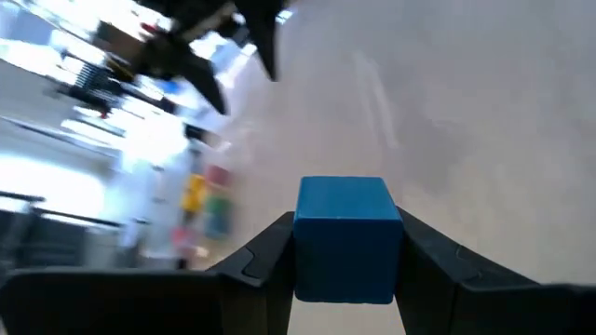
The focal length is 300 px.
Operator: Would you mind estimating how wide the blue block is? Tell me briefly.
Robot: The estimated width of the blue block is 2.9 centimeters.
Operator: What's your best estimate of how long the blue block is? Tell me briefly.
Robot: Along its longest axis, the blue block measures 4.1 centimeters.
